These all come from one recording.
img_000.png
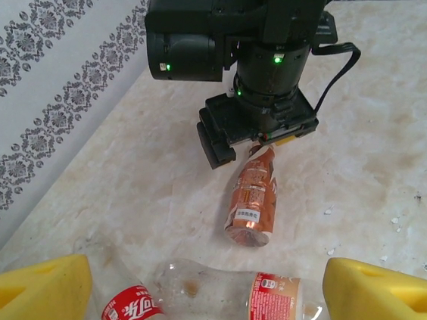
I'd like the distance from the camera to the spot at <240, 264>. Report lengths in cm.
37.8

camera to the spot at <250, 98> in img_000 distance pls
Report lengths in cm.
27.1

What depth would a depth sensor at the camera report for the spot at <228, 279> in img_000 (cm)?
37.0

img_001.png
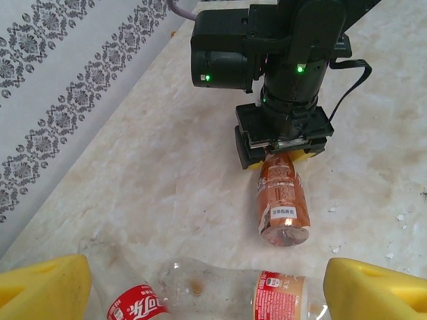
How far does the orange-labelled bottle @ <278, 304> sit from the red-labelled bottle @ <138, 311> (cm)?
15.6

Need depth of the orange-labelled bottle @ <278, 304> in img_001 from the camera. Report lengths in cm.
28.4

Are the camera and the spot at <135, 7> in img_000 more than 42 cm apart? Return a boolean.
true

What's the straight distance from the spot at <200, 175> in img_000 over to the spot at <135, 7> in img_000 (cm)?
43.3

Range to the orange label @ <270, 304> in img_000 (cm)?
28.5

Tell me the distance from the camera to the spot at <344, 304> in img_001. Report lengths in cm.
8.3

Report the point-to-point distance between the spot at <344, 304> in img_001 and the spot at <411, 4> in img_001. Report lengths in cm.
61.4

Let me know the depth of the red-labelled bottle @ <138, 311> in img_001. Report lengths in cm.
32.8

